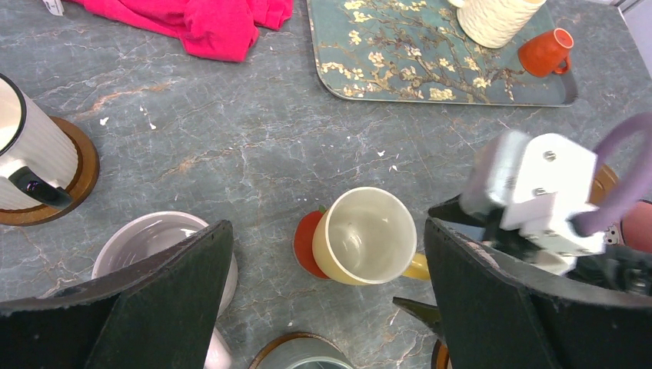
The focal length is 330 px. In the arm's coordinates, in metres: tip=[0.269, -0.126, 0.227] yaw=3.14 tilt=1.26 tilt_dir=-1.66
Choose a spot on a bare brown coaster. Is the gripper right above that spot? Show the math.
Bare brown coaster: pixel (30, 217)
Spot straight below the gripper: (276, 276)
Gap right in the image ≈ -0.222 m
Gap up in the image ≈ 0.045 m
Image right, in the arm's axes = (cos(yaw), sin(yaw)) = (cos(3.14), sin(3.14)) = (-1.000, 0.002)
Image up, in the arm's axes = (-sin(yaw), cos(yaw)) = (-0.002, -1.000)
Move = gap right * image right + gap up * image up = -0.222 * (-1.000, 0.002) + 0.045 * (-0.002, -1.000) = (0.222, -0.045) m
Goal = tip + move = (0.269, -0.126) + (0.222, -0.045) = (0.491, -0.171) m
Length of the move = sqrt(0.222^2 + (-0.045)^2) = 0.227 m
Lined up (within 0.02 m)? 0.227 >= 0.02, so no
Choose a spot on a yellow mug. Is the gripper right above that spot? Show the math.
Yellow mug: pixel (365, 232)
Spot straight below the gripper: (276, 276)
Gap right in the image ≈ 0.090 m
Gap up in the image ≈ 0.045 m
Image right, in the arm's axes = (cos(yaw), sin(yaw)) = (cos(3.14), sin(3.14)) = (-1.000, 0.002)
Image up, in the arm's axes = (-sin(yaw), cos(yaw)) = (-0.002, -1.000)
Move = gap right * image right + gap up * image up = 0.090 * (-1.000, 0.002) + 0.045 * (-0.002, -1.000) = (-0.090, -0.045) m
Goal = tip + move = (0.269, -0.126) + (-0.090, -0.045) = (0.179, -0.171) m
Length of the move = sqrt((-0.090)^2 + (-0.045)^2) = 0.101 m
Lined up (within 0.02 m)? 0.101 >= 0.02, so no
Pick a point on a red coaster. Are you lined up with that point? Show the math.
Red coaster: pixel (308, 223)
Spot straight below the gripper: (276, 276)
Gap right in the image ≈ 0.033 m
Gap up in the image ≈ 0.058 m
Image right, in the arm's axes = (cos(yaw), sin(yaw)) = (cos(3.14), sin(3.14)) = (-1.000, 0.002)
Image up, in the arm's axes = (-sin(yaw), cos(yaw)) = (-0.002, -1.000)
Move = gap right * image right + gap up * image up = 0.033 * (-1.000, 0.002) + 0.058 * (-0.002, -1.000) = (-0.033, -0.058) m
Goal = tip + move = (0.269, -0.126) + (-0.033, -0.058) = (0.236, -0.184) m
Length of the move = sqrt((-0.033)^2 + (-0.058)^2) = 0.067 m
Lined up (within 0.02 m)? 0.067 >= 0.02, so no
